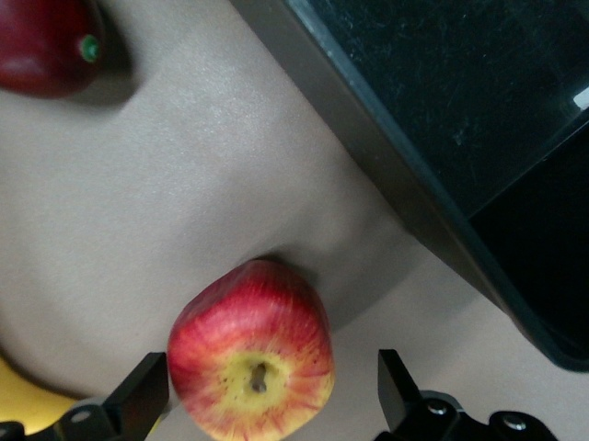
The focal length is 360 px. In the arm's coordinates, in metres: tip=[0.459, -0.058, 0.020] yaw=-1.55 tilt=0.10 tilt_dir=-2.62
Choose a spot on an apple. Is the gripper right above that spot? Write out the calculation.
Apple: pixel (250, 359)
Spot straight below the gripper: (274, 359)
Error right in the picture ≈ -0.008 m
Error up in the picture ≈ 0.019 m
Picture right, in the arm's axes = (cos(yaw), sin(yaw)) = (cos(-1.55), sin(-1.55)) = (0.021, -1.000)
Picture up, in the arm's axes = (-sin(yaw), cos(yaw)) = (1.000, 0.021)
Move = error right × picture right + error up × picture up = -0.008 × (0.021, -1.000) + 0.019 × (1.000, 0.021) = (0.019, 0.008) m
Target = tip + move = (0.459, -0.058) + (0.019, 0.008) = (0.478, -0.050) m
Length of the move = √(0.019² + 0.008²) = 0.021 m
Lined up (within 0.02 m)? 0.021 ≥ 0.02, so no
